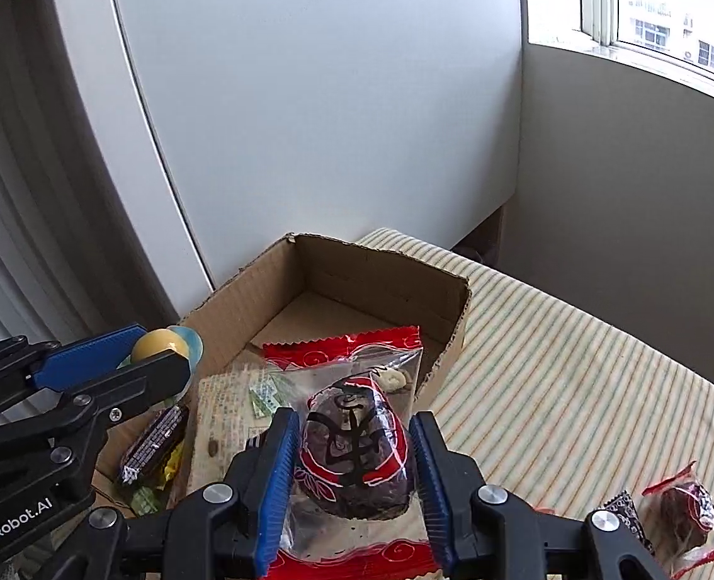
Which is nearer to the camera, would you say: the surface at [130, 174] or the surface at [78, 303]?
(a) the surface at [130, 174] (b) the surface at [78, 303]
a

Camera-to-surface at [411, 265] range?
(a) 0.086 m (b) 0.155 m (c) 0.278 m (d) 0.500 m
c

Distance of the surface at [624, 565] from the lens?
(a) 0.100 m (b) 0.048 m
b

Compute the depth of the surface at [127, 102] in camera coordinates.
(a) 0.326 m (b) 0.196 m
b

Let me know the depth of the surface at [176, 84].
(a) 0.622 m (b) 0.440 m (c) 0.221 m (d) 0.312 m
c

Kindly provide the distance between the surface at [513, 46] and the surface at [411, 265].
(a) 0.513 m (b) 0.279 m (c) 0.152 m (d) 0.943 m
a

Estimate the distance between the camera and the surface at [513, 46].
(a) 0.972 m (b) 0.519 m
b

